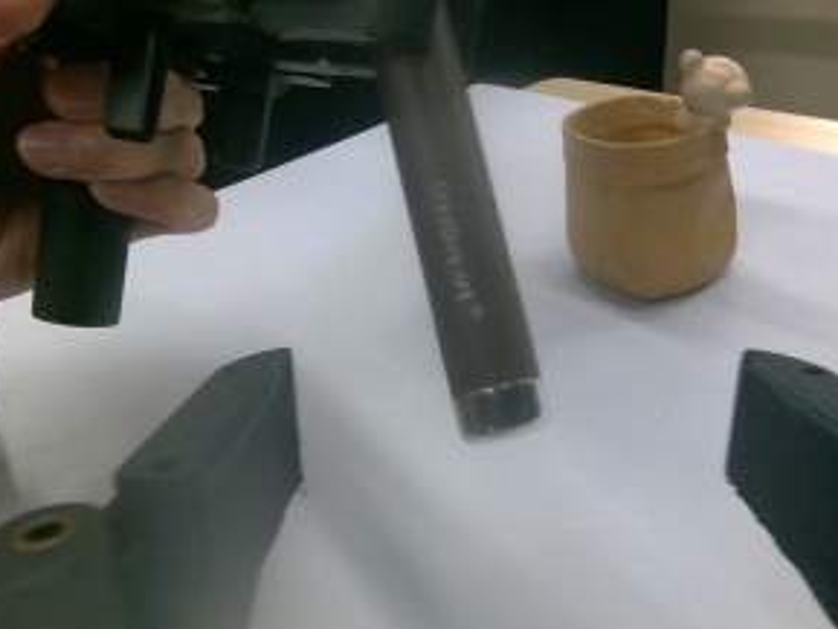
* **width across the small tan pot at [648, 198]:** 8 centimetres.
